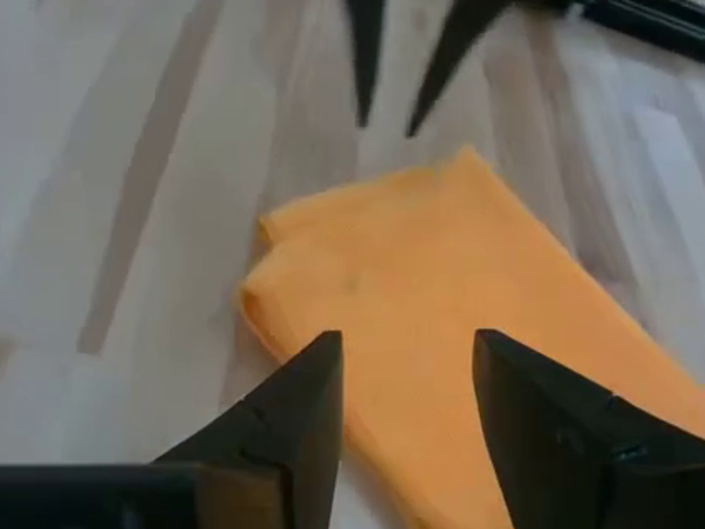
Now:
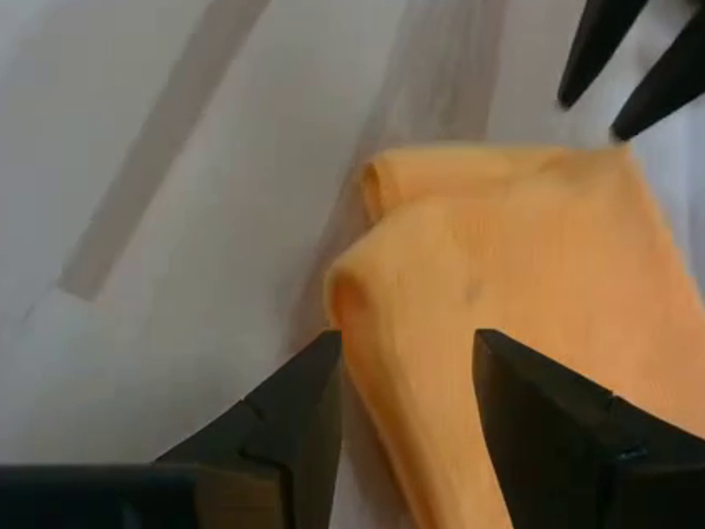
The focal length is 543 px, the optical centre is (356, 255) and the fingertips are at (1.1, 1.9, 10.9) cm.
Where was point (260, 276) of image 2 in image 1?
[202, 310]
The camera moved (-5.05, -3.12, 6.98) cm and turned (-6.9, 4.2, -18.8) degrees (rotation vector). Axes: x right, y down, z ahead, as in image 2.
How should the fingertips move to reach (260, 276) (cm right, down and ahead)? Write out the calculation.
Match in image 1: (202, 310)
Lens distortion: small
Without the rotation = (202, 310) rotated by (6.9, -4.2, 18.8) degrees = (159, 186)
Shift in x = 159 − 260 = -101 px
Pixels from centre = 159 − 356 = -197 px
Depth = (focal length × move right − pixels from centre × move ahead) ÷ shift = (543 × (-5.05) − (-197) × 6.98) ÷ (-101) = (-2742.15 − (-1375.06)) ÷ (-101) = -1367.09 ÷ (-101) = 13.5 cm
Right of the camera = (x − centre x) × depth ÷ focal length = (260 − 356) × 13.5 ÷ 543 = -2.4 cm
Down from the camera = (y − centre y) × depth ÷ focal length = (276 − 255) × 13.5 ÷ 543 = 0.5 cm
Offset = (right, down, depth) − fingertips = (-2.4, 0.5, 13.5) − (1.1, 1.9, 10.9) = (-3.5, -1.4, 2.6) cm
Between the fingers? no
